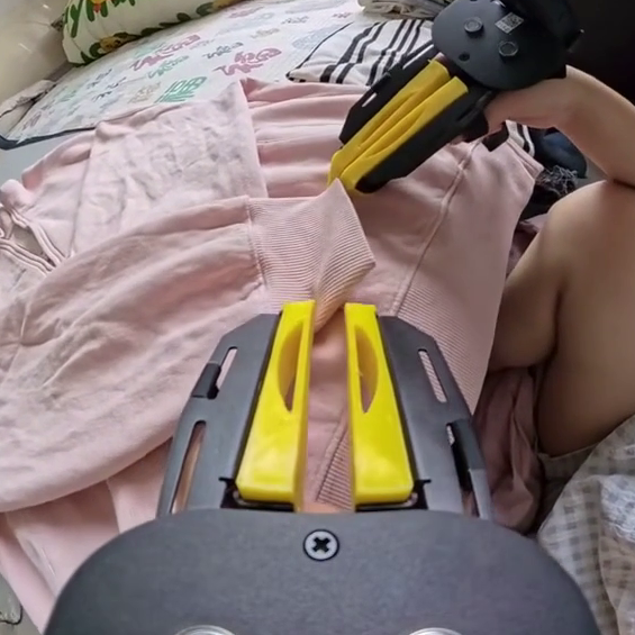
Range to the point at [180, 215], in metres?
0.281
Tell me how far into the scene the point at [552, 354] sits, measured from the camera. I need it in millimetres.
368
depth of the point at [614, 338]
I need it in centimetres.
23.4
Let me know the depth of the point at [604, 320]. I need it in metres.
0.242
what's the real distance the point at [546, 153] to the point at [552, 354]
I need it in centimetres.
54.8
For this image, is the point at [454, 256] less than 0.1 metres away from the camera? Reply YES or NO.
NO
